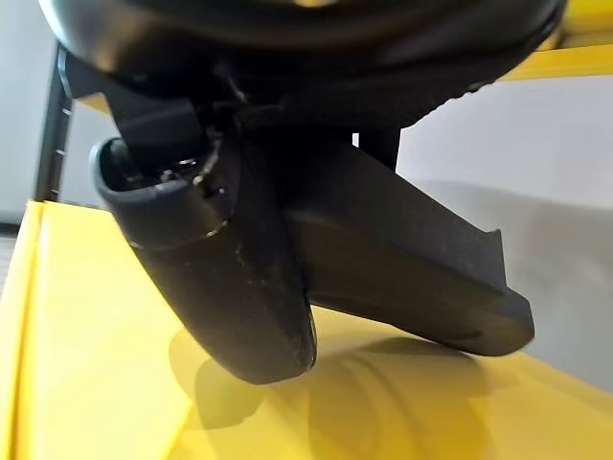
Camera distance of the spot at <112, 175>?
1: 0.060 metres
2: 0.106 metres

1: 0.060 metres

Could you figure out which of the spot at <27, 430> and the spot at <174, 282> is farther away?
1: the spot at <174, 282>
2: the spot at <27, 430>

2: the spot at <27, 430>

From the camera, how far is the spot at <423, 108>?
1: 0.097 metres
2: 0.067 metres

2: 0.067 metres

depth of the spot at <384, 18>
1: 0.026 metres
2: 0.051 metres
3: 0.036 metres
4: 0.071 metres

2: 0.051 metres

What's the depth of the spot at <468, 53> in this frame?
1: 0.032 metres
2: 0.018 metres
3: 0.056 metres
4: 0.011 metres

3: 0.056 metres

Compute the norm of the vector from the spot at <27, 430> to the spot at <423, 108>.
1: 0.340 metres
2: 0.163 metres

2: 0.163 metres

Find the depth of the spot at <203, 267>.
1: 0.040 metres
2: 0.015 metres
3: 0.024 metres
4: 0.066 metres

4: 0.066 metres

